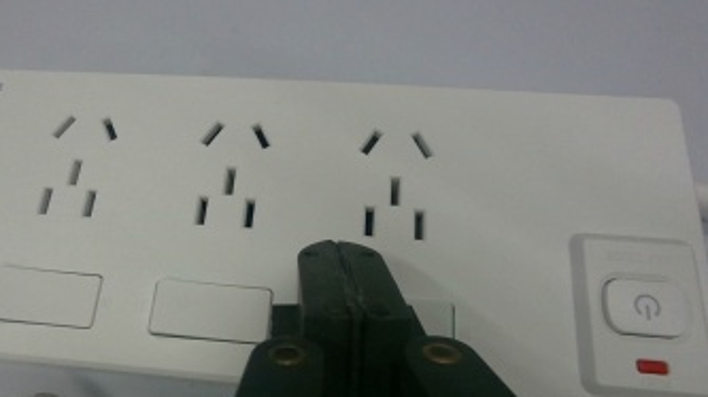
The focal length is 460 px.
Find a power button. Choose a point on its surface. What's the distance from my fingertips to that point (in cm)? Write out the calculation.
Where the fingertips would meet: pixel (331, 281), depth ≈ 11.2 cm
Power button: pixel (647, 308), depth ≈ 10.7 cm
Ahead = object depth - fingertip depth = 10.7 - 11.2 = -0.5 cm
Right of the fingertips ≈ 7.4 cm
Down from the fingertips ≈ 0.6 cm
Total distance = √(ahead² + right² + down²) = √((-0.5)² + 7.4² + 0.6²) = 7.4 cm
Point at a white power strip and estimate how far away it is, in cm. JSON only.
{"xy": [122, 198], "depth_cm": 12.5}
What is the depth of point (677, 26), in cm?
16.1
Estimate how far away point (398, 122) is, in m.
0.127
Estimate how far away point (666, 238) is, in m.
0.113
